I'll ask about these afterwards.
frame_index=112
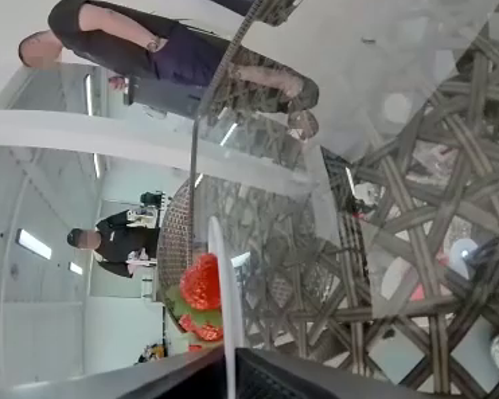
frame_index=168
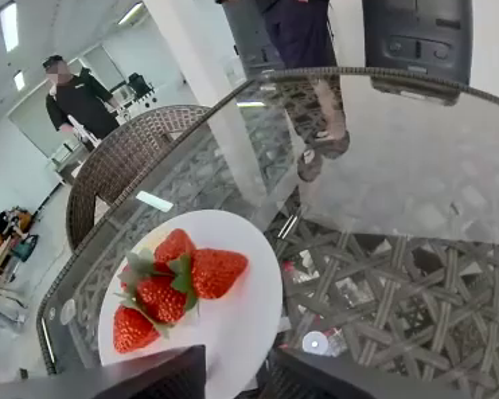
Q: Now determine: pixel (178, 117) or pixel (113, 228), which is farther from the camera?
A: pixel (178, 117)
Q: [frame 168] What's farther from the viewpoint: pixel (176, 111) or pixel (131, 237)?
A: pixel (176, 111)
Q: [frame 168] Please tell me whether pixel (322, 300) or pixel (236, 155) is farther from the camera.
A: pixel (236, 155)
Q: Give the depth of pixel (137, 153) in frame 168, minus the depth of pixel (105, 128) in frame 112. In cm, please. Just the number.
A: -80.8
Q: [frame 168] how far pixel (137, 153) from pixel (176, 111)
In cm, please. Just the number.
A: 16.7
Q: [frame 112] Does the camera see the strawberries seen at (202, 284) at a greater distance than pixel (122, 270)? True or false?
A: false
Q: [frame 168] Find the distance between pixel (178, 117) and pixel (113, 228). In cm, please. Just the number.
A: 43.7
